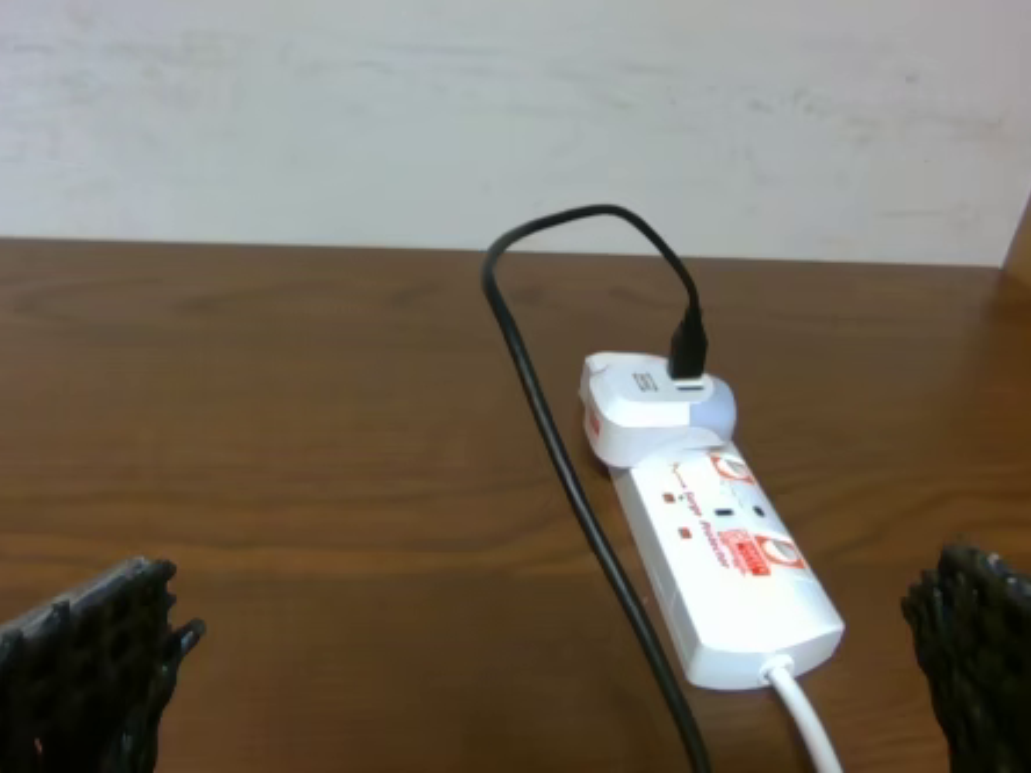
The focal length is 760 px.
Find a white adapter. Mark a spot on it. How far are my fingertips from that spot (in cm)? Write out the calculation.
Where the fingertips would meet: at (525, 628), depth ≈ 9.5 cm
White adapter: at (753, 620), depth ≈ 28.0 cm
Forward = object depth - fingertip depth = 28.0 - 9.5 = 18.5 cm
Right of the fingertips ≈ 8.5 cm
Down from the fingertips ≈ 6.6 cm
Total distance = √(forward² + right² + down²) = √(18.5² + 8.5² + 6.6²) = 21.4 cm
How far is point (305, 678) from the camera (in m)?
0.270
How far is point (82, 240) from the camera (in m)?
0.575
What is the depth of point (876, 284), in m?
0.639
